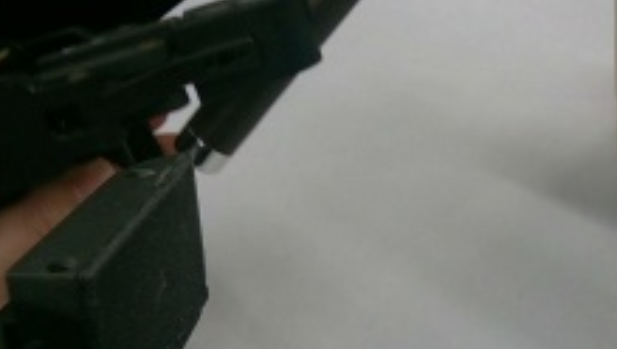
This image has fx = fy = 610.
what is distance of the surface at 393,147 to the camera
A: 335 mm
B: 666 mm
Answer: A
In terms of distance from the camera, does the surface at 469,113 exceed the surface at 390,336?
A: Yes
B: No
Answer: A
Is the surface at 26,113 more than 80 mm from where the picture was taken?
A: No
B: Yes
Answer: B
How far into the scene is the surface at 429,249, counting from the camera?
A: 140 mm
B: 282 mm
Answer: B
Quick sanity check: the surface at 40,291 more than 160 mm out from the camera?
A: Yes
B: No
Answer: B
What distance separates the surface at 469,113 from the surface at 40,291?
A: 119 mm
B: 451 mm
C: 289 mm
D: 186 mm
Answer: C
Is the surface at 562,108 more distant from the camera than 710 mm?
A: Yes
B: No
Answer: B
